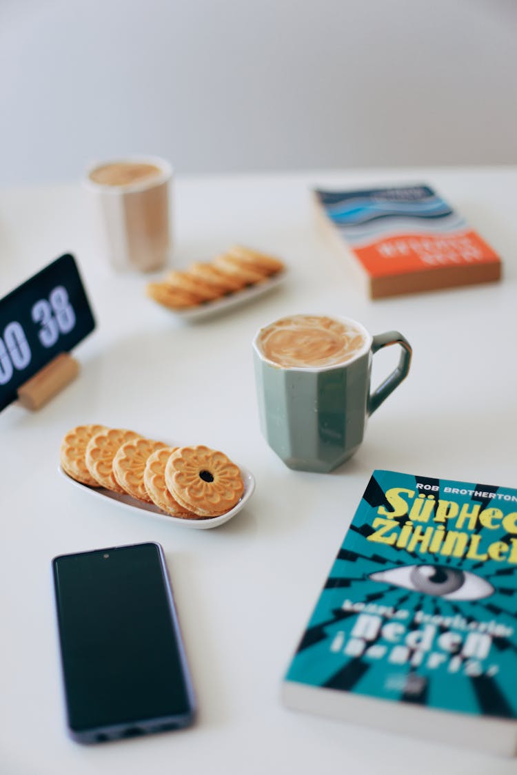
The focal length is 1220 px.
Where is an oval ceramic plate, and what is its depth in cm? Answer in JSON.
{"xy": [161, 514], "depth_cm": 85.1}
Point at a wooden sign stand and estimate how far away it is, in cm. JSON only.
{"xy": [48, 382], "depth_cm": 100.8}
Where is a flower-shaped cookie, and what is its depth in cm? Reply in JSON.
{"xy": [204, 481], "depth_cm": 85.1}
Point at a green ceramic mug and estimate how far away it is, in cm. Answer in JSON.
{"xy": [320, 386], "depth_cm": 84.8}
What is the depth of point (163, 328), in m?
1.118
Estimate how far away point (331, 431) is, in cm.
87.1
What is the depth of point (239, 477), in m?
0.864
